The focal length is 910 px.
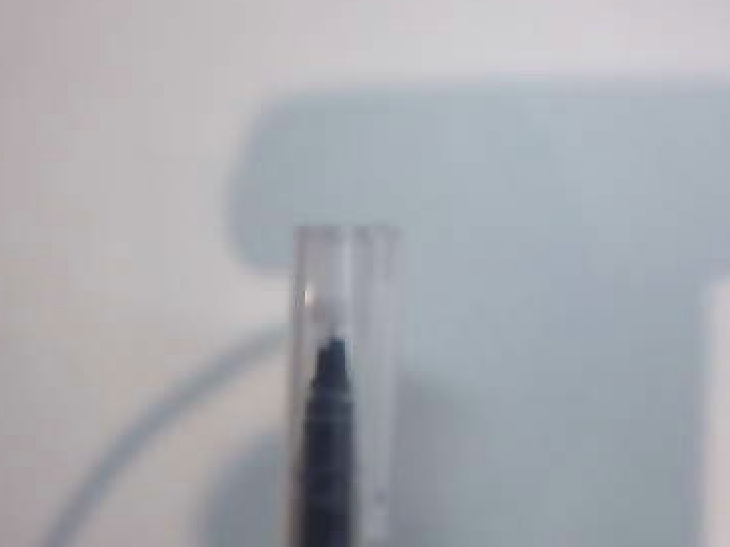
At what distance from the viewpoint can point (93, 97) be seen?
0.146m

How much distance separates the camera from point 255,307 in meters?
0.138

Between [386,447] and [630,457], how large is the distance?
0.034 metres

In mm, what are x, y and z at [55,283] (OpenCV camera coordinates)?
(-48, 2, 145)

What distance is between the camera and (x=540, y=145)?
129 mm

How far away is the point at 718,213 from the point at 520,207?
2.7cm

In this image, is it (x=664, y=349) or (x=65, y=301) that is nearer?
(x=664, y=349)

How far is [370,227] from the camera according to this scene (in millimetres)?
134

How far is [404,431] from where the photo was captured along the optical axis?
131mm

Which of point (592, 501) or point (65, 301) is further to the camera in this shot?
point (65, 301)

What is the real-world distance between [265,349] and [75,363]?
0.031 m

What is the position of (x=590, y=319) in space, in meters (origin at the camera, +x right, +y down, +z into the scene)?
(0.032, 0.006, 0.126)

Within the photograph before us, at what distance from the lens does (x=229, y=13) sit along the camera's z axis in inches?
5.56

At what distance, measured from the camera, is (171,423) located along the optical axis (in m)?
0.139

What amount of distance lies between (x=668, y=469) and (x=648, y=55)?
0.188 ft

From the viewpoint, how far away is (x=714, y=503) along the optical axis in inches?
4.77

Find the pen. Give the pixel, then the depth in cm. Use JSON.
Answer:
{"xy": [325, 447], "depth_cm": 10.4}
